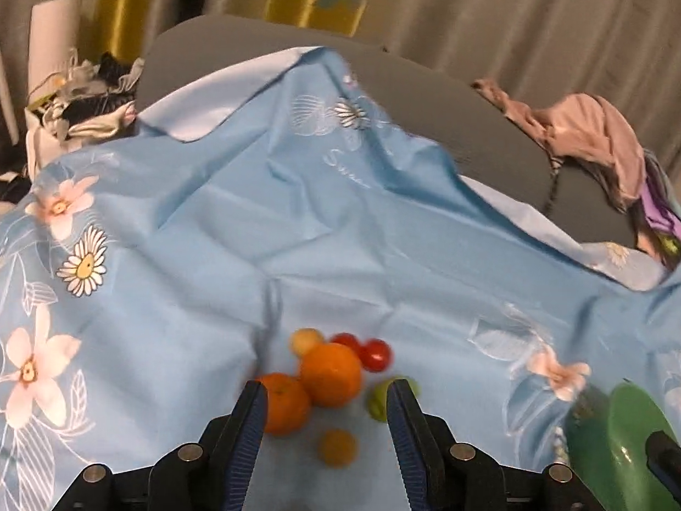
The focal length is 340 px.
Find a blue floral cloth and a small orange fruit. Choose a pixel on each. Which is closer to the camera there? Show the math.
Blue floral cloth: at (155, 272), depth ≈ 24.4 cm
Small orange fruit: at (286, 396), depth ≈ 20.4 cm
Depths: 20.4 < 24.4
Answer: small orange fruit
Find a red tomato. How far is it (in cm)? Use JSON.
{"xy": [375, 354], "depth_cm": 26.6}
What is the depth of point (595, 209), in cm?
50.2
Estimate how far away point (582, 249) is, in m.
0.483
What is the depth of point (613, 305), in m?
0.443
